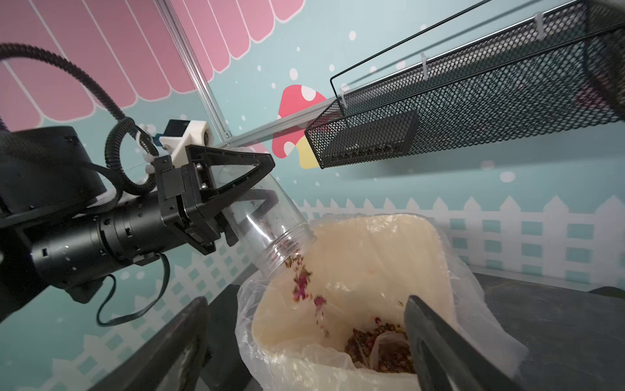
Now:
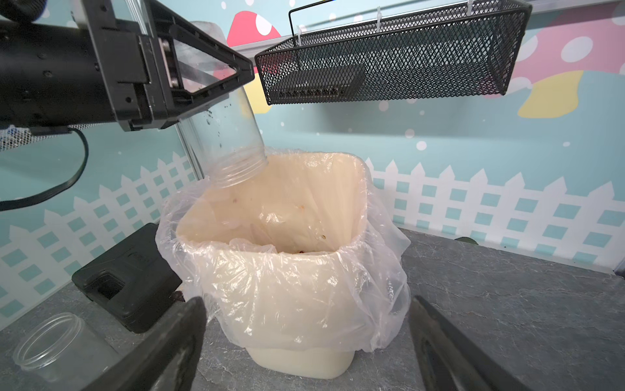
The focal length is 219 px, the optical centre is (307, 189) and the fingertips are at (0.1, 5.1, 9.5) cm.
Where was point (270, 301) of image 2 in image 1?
out of view
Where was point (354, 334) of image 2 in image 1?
out of view
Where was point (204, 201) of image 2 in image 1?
[272, 289]
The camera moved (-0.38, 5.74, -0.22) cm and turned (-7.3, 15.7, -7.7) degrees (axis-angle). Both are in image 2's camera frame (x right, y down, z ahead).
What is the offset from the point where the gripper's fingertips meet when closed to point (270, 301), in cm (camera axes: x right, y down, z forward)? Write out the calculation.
Same point in image 1: out of view, so can't triangulate
Depth by eye ≈ 17.7 cm
Right of the camera ≈ -3.0 cm
Down from the camera ≈ 8.5 cm
Offset = (right, down, depth) − fingertips = (-3.0, 8.5, 17.7) − (0.1, 5.1, 9.5) = (-3.1, 3.4, 8.2) cm
Between the fingers? no
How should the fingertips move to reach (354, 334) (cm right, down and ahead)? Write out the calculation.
Same point in image 1: out of view, so can't triangulate
Depth by eye ≈ 17.6 cm
Right of the camera ≈ 3.7 cm
Down from the camera ≈ 10.9 cm
Offset = (right, down, depth) − fingertips = (3.7, 10.9, 17.6) − (0.1, 5.1, 9.5) = (3.6, 5.8, 8.1) cm
Between the fingers? no
